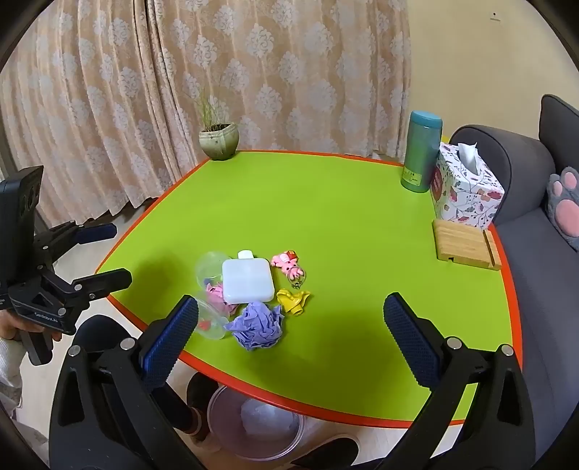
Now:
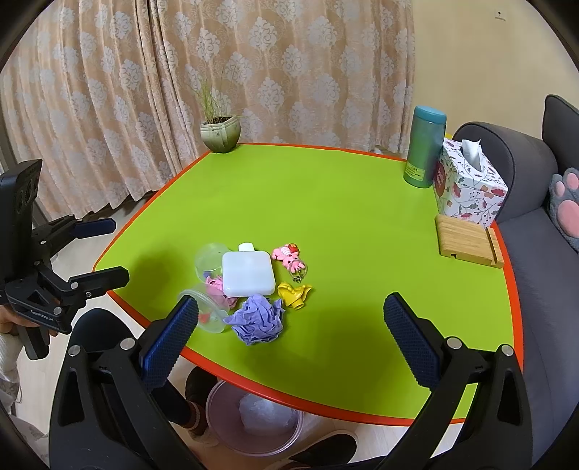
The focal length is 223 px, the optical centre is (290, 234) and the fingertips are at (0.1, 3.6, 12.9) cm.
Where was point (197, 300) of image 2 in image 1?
[198, 302]
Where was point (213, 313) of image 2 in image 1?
[214, 320]
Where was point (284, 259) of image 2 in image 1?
[283, 266]
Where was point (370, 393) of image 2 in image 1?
[370, 395]
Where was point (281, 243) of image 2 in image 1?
[280, 250]
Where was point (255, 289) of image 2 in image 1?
[255, 296]
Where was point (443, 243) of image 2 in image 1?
[440, 247]
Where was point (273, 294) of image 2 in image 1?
[273, 301]
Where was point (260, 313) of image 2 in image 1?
[260, 319]
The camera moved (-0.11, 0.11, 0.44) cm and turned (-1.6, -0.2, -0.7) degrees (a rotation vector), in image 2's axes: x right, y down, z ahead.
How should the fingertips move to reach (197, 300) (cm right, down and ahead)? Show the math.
Match in image 1: (198, 302)
Lens distortion: small
Corrected for the turn = (198, 302) rotated by (1.6, 0.2, 0.7) degrees = (199, 294)
Disparity in y = 294 - 300 = -6 px, too small to triangulate
Depth: about 20.7 cm
Right of the camera: about -9.4 cm
Down from the camera: about 6.7 cm
From the fingertips = (right, down, depth) - fingertips = (-9.4, 6.7, 20.7) - (0.1, 3.6, 12.9) = (-9.5, 3.1, 7.8) cm
If I closed now, would that point be between the fingertips? no
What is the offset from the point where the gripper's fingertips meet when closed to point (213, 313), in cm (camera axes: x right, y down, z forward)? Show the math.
Match in image 1: (214, 320)
Lens distortion: small
Corrected for the turn = (214, 320) rotated by (1.6, 0.2, 0.7) degrees = (215, 312)
Disparity in x = 215 - 213 = 2 px, too small to triangulate
Depth: about 21.1 cm
Right of the camera: about -7.9 cm
Down from the camera: about 8.2 cm
From the fingertips = (right, down, depth) - fingertips = (-7.9, 8.2, 21.1) - (0.1, 3.6, 12.9) = (-8.0, 4.6, 8.2) cm
If I closed now, would that point be between the fingertips? no
